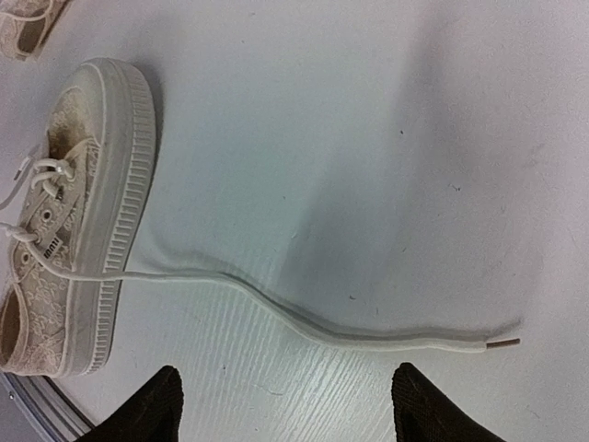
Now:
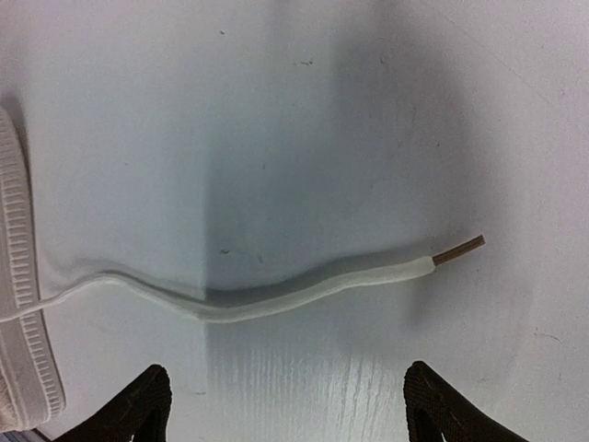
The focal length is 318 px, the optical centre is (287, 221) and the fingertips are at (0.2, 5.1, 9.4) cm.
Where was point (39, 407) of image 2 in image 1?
[83, 362]
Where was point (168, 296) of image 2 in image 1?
[289, 314]
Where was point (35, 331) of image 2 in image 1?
[110, 294]
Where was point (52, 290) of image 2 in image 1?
[147, 266]
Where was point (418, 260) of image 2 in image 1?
[477, 342]
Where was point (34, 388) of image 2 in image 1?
[87, 344]
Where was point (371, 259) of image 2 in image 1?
[450, 332]
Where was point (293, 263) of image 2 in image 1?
[399, 320]
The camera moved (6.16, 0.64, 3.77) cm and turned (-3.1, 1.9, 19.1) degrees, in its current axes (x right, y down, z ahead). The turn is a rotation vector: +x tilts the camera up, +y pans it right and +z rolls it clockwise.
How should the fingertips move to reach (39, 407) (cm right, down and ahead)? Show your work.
Match in image 1: (83, 362)
Lens distortion: too large to triangulate
Estimated depth: about 15.1 cm
Right of the camera: about -17.8 cm
Down from the camera: about 13.3 cm
From the fingertips = (right, down, depth) - fingertips = (-17.8, 13.3, 15.1) - (0.2, 5.1, 9.4) = (-18.0, 8.2, 5.7) cm
Would the fingertips close on that exact spot? no
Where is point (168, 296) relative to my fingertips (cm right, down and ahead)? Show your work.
Match in image 1: (289, 314)
Lens distortion: small
Without the rotation = (289, 314) rotated by (3.1, -1.9, -19.1) degrees = (306, 292)
Parallax in x = 306 - 168 = 138 px
Pixels from centre = 306 - 287 = 19 px
Depth = (focal length * move right - pixels from centre * move ahead) / parallax = (318 * 6.16 - 19 * 3.77) / 138 = (1958.88 - 71.63) / 138 = 1887.25 / 138 = 13.7 cm
Right of the camera: about -5.5 cm
Down from the camera: about 3.4 cm
From the fingertips = (right, down, depth) - fingertips = (-5.5, 3.4, 13.7) - (0.2, 5.1, 9.4) = (-5.7, -1.7, 4.3) cm
Would the fingertips close on that exact spot? no
